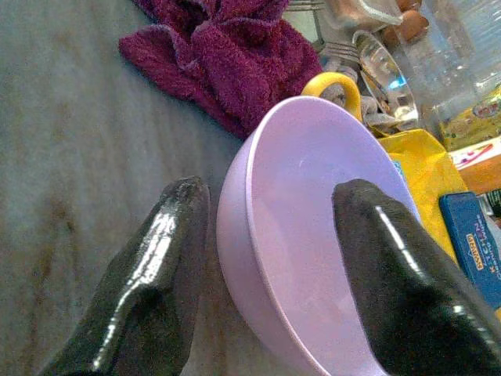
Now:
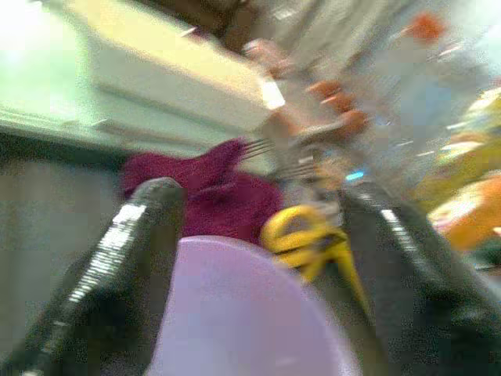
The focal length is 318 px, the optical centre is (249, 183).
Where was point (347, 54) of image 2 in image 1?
out of view
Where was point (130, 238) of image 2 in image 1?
on the gripper
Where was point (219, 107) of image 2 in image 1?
out of view
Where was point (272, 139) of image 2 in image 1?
[325, 2]
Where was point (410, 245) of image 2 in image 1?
on the gripper
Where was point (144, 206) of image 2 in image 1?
on the gripper
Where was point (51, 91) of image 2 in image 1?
out of view
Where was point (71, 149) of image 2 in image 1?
out of view
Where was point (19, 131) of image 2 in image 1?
out of view
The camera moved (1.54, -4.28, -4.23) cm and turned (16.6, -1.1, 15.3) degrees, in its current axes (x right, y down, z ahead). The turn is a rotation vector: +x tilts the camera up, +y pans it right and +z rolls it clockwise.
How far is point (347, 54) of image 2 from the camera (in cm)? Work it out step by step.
Same point in image 1: out of view, so can't triangulate
Estimated depth ≈ 80.9 cm
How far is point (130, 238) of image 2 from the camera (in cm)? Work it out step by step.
Same point in image 1: it moves with the camera, so can't triangulate
Estimated depth ≈ 6.4 cm
